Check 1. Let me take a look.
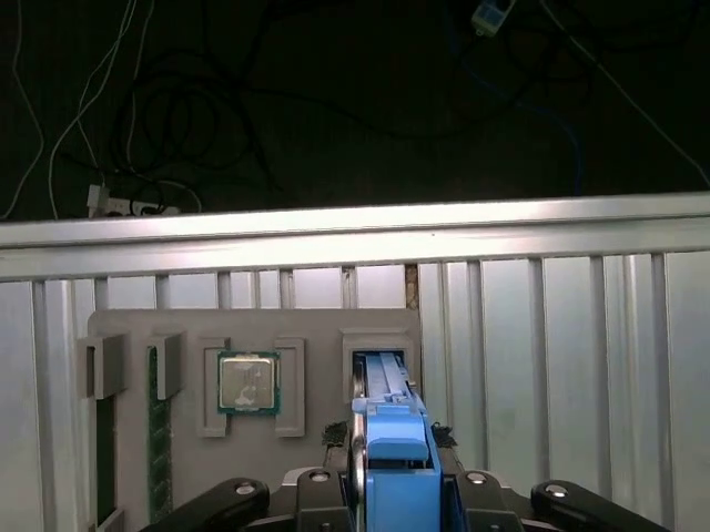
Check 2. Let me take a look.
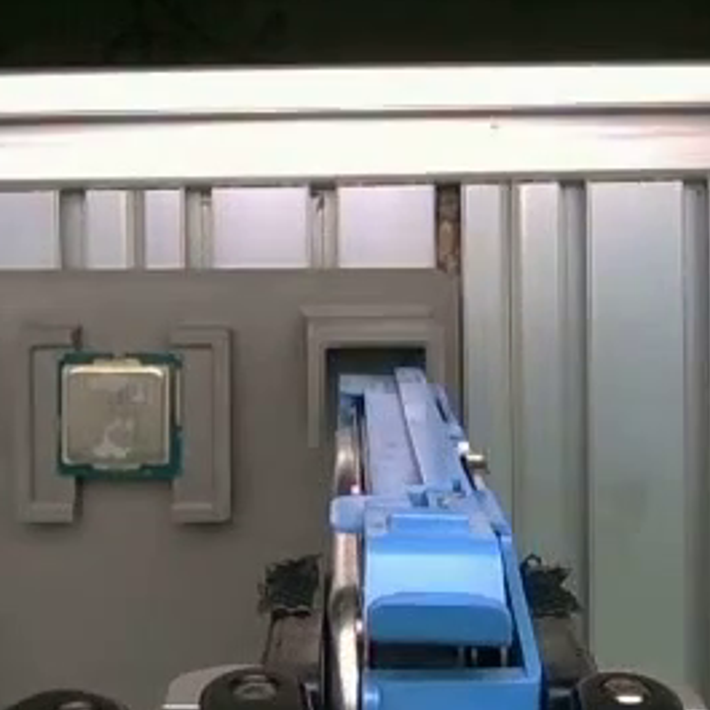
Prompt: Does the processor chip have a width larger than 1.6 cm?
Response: Yes.

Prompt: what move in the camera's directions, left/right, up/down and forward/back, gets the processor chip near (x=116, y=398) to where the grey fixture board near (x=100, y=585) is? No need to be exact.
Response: Left by 1 cm, down by 6 cm, forward by 1 cm.

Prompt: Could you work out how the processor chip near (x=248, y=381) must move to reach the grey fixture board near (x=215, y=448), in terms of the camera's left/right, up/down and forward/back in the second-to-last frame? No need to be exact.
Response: Left by 2 cm, down by 4 cm, forward by 1 cm.

